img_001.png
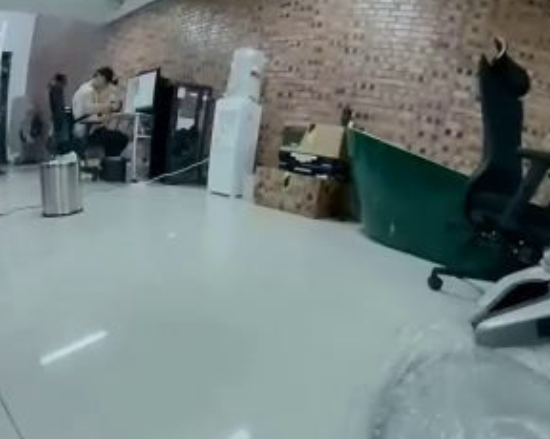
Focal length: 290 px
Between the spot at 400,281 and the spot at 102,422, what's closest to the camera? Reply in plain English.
The spot at 102,422 is closer to the camera.
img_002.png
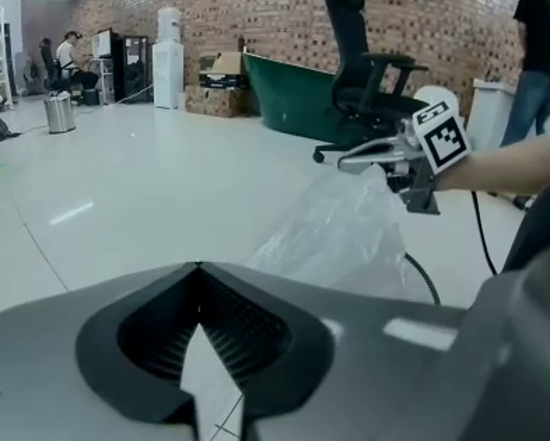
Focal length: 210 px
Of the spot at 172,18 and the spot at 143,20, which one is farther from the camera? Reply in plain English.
The spot at 143,20 is further away.
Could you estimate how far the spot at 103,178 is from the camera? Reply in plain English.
719mm from the camera.
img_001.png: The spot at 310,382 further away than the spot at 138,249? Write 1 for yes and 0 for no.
0
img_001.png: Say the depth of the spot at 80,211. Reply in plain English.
It's roughly 1730mm from the lens.
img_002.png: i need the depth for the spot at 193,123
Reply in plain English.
Roughly 1648mm from the viewpoint.
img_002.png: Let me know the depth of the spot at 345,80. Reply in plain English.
It's roughly 983mm from the lens.
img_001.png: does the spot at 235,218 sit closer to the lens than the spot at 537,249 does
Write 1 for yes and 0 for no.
0
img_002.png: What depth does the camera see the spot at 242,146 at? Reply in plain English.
Maybe 1333mm.
